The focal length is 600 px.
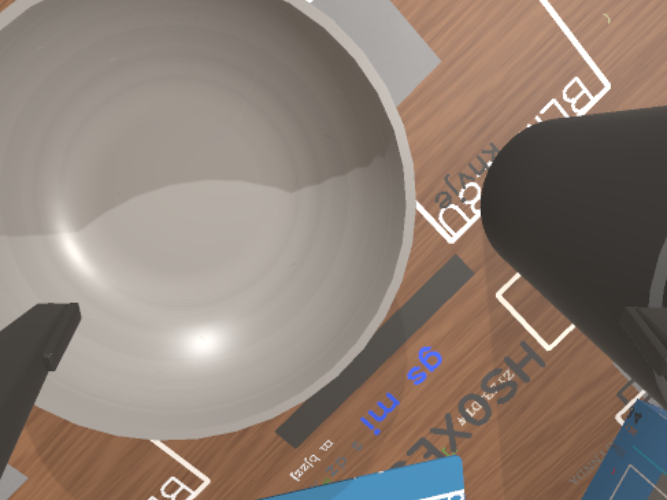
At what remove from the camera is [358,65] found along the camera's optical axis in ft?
0.518

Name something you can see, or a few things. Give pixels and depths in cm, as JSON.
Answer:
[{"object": "bowl", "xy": [167, 193], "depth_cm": 19.0}, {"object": "cup", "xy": [621, 222], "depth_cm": 13.6}]

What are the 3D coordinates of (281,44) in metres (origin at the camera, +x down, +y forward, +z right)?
(-0.059, 0.169, -0.015)

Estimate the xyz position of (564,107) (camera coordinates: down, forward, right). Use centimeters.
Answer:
(-5.1, 21.7, 8.2)

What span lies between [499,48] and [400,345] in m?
0.111

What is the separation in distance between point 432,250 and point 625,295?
0.303 ft

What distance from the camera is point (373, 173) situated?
181 mm

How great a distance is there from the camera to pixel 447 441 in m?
0.244

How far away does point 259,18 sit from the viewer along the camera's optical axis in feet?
0.529

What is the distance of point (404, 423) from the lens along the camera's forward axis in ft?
0.779

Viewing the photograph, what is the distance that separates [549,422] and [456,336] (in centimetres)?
5.8

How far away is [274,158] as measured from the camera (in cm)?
19.4

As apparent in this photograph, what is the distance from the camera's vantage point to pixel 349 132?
0.180m

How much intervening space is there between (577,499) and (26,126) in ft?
0.842

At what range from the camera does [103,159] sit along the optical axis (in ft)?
0.599
